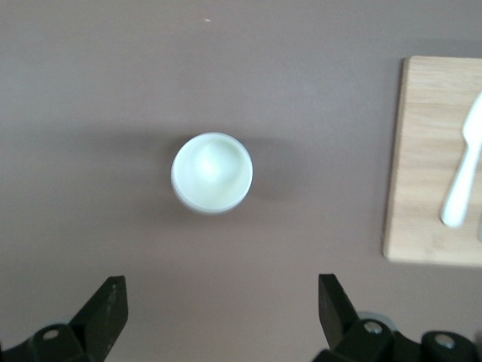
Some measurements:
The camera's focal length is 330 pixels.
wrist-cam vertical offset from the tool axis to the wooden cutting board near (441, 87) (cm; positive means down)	-12
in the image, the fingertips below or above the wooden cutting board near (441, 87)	below
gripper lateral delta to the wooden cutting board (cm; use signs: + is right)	+23
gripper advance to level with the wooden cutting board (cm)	21
